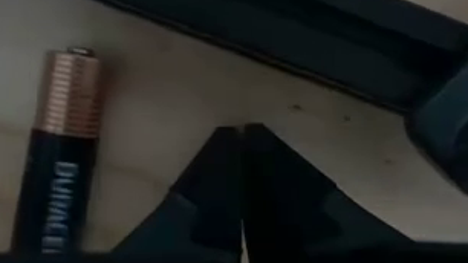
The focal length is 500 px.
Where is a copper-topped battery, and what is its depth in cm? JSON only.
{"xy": [71, 100], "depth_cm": 10.5}
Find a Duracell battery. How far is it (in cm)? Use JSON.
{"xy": [57, 181], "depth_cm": 10.3}
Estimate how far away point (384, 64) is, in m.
0.099
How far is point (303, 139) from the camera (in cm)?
11.3
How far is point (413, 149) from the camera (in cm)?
11.4
